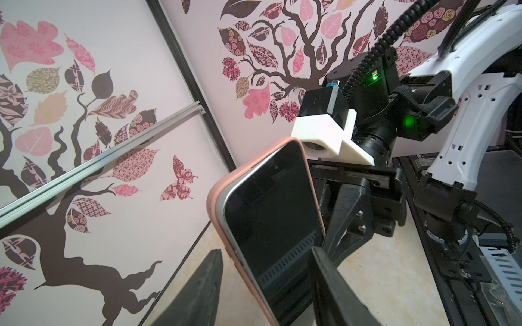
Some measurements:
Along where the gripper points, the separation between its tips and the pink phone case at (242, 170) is 1 in.
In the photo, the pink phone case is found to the left of the gripper.
